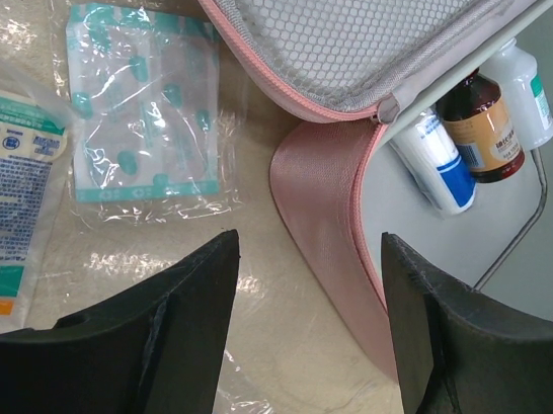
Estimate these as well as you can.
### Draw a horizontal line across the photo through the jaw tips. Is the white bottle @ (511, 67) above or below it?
above

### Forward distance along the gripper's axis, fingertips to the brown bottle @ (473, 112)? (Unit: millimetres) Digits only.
126

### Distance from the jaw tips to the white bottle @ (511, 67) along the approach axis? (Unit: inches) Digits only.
6.2

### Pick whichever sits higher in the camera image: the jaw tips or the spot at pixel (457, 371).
the jaw tips

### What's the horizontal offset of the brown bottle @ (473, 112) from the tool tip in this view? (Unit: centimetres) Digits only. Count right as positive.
10.5

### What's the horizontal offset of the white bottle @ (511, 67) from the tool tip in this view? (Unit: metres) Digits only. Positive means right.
0.137

